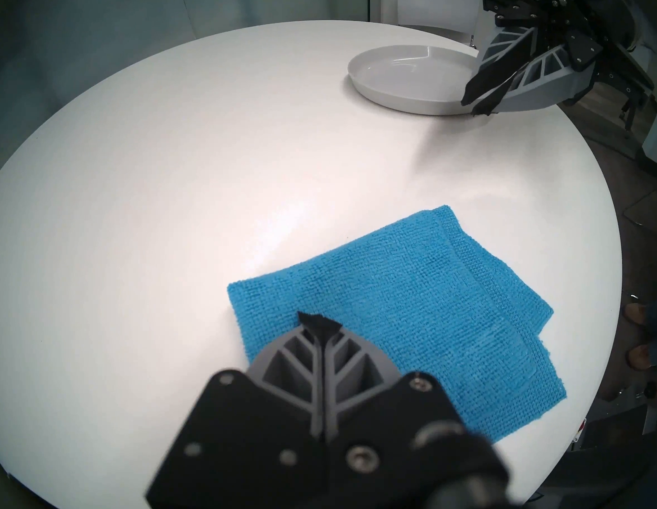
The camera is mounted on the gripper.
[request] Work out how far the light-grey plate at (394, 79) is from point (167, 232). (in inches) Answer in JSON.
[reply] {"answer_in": 12.4}
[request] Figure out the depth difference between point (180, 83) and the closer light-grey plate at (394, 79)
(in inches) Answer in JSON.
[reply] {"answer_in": 2.5}
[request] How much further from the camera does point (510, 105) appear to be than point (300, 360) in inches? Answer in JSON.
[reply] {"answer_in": 2.0}
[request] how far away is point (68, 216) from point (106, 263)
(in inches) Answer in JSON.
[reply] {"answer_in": 4.0}
